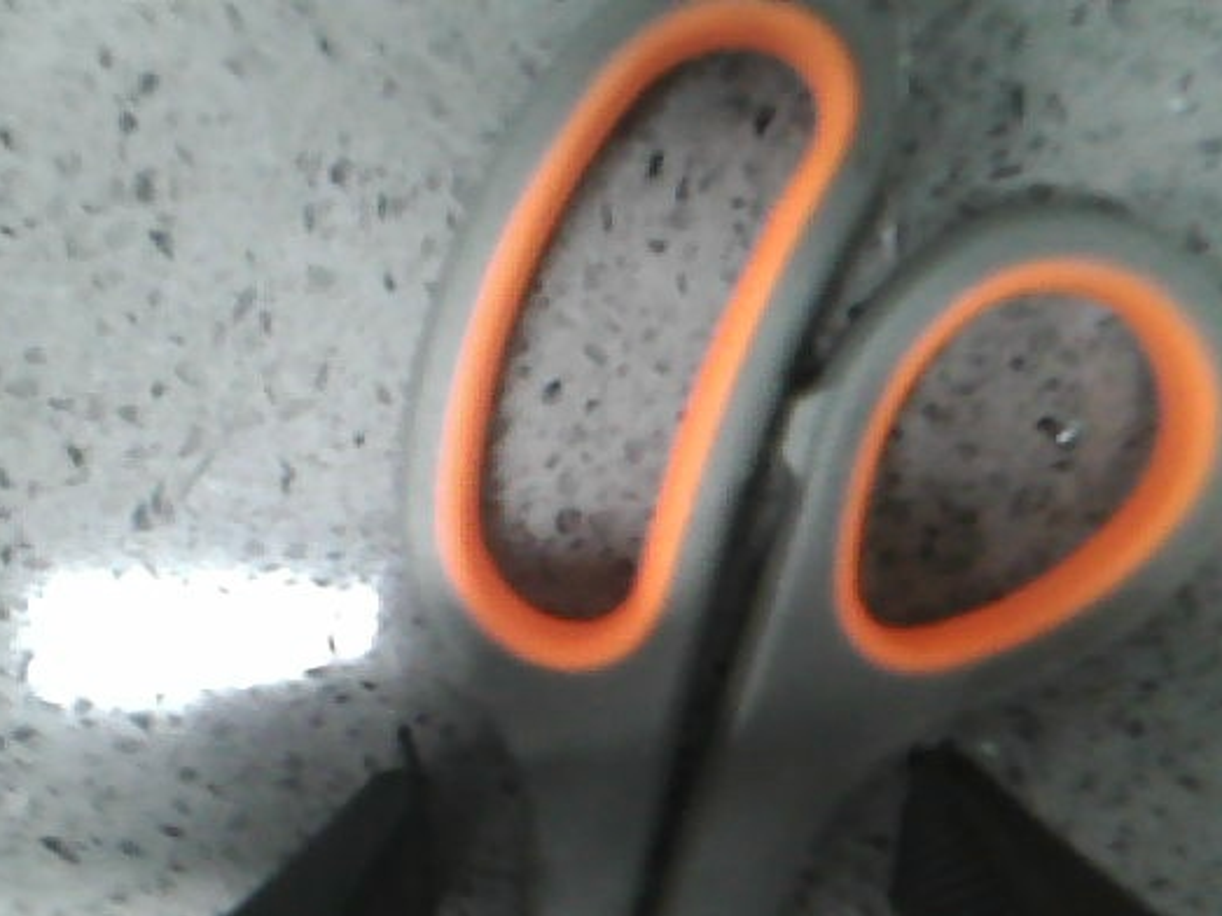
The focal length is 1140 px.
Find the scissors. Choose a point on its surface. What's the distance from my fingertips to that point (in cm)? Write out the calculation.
Where the fingertips would meet: pixel (679, 847), depth ≈ 11.7 cm
Scissors: pixel (655, 900), depth ≈ 11.8 cm
Forward = object depth - fingertip depth = 11.8 - 11.7 = 0.1 cm
Right of the fingertips ≈ -0.2 cm
Down from the fingertips ≈ 0.6 cm
Straight-line distance = sqrt(forward^2 + right^2 + down^2) = sqrt(0.1^2 + (-0.2)^2 + 0.6^2) = 0.6 cm
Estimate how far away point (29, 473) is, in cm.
11.8
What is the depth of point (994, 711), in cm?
12.4
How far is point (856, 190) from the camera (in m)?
0.103
